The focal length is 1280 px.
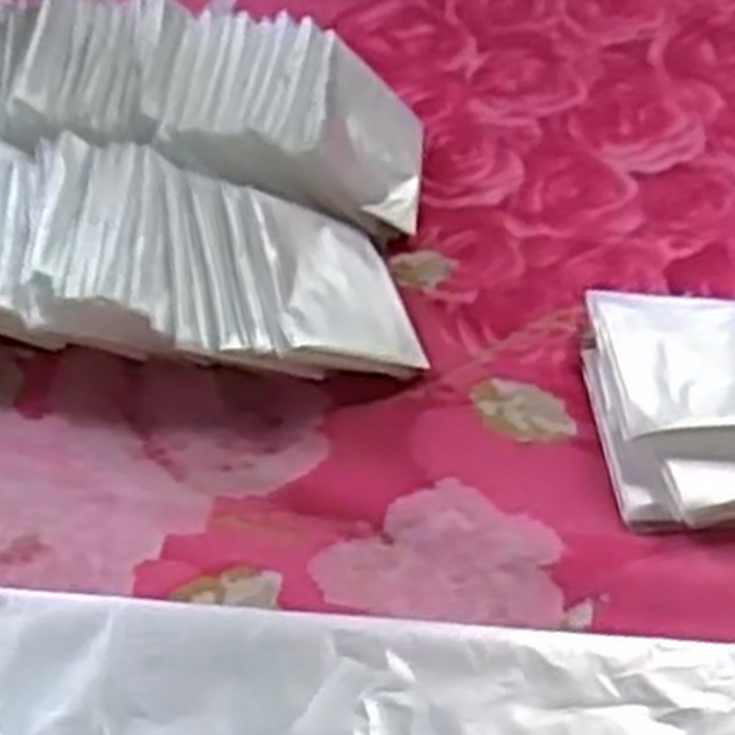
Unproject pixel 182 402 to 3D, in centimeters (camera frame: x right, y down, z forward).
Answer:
(-7.1, 1.4, 48.8)

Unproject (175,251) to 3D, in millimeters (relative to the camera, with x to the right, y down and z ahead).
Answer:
(-74, -44, 496)

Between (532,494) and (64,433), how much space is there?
17.5 centimetres

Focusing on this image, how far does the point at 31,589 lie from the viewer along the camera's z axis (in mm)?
426

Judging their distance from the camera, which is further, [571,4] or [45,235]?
[571,4]

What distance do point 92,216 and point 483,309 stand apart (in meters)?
0.16

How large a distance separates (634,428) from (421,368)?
0.284ft

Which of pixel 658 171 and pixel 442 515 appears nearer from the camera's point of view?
pixel 442 515

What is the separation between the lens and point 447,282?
1.787 ft

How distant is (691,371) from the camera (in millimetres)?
495

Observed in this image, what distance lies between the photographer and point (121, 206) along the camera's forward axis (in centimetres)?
50.4

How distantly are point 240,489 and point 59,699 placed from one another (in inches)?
4.06

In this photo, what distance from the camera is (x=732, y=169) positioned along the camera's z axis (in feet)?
1.99

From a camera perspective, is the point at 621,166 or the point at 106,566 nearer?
the point at 106,566

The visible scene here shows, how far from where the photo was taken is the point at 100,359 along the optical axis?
498mm

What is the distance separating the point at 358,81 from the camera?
578 millimetres

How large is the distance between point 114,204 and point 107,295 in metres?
0.05

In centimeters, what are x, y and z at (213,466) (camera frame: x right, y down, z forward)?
(-5.7, 3.6, 46.9)

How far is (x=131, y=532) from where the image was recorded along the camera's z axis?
1.472 feet

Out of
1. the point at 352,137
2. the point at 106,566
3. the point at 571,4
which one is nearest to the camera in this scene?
the point at 106,566

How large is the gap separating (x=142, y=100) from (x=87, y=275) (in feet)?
0.31

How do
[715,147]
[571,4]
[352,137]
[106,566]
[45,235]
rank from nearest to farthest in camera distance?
[106,566], [45,235], [352,137], [715,147], [571,4]

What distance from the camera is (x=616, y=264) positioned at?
1.818 ft
